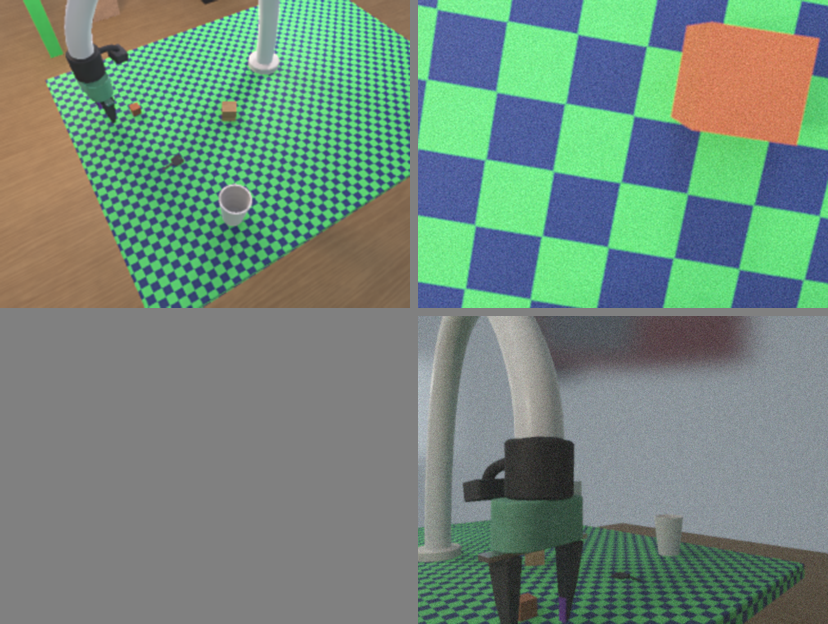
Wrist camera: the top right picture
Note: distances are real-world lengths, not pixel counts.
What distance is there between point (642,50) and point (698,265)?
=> 5.9cm
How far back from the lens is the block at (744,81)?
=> 12.6cm
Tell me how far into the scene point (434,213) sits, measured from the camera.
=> 14.7cm
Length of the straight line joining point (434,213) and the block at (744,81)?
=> 8.3cm
